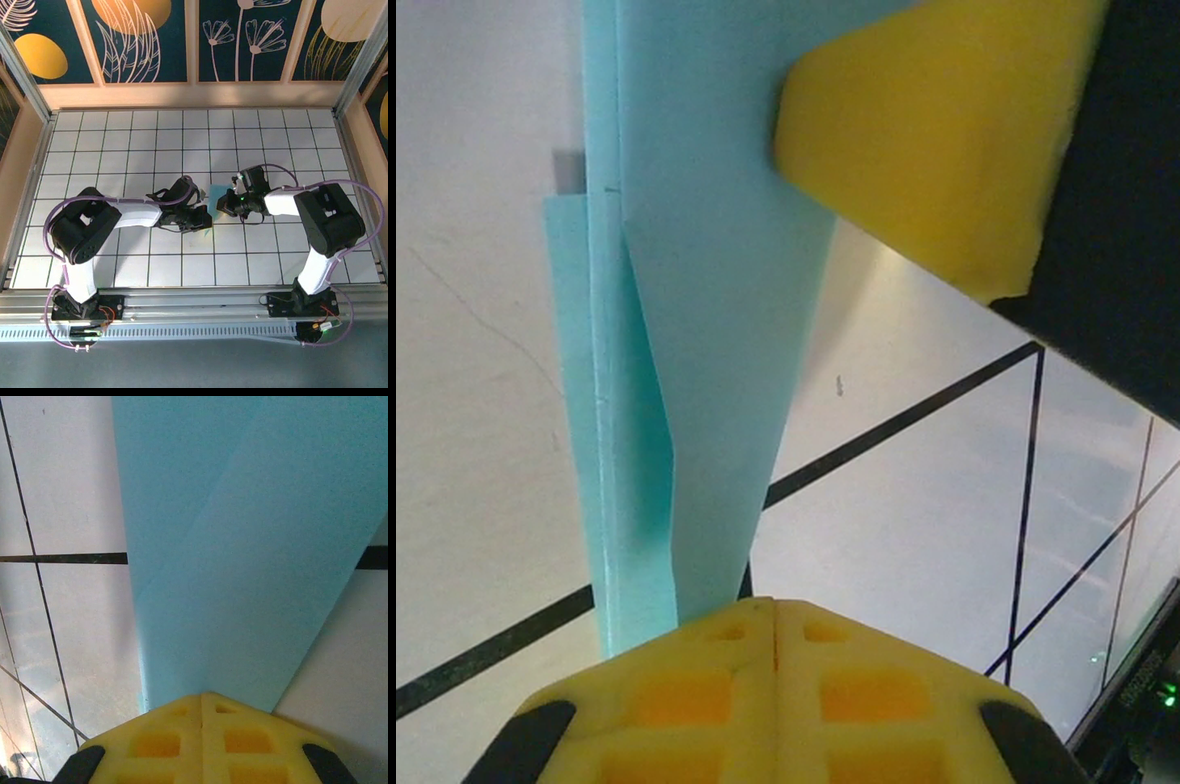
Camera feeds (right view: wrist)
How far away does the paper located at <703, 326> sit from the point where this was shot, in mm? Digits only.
86
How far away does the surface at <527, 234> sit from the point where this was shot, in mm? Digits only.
67
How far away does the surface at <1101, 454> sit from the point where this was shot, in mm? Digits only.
217
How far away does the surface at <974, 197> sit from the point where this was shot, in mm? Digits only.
66
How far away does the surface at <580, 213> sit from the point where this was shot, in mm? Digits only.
70
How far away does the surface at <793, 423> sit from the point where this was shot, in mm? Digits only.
104
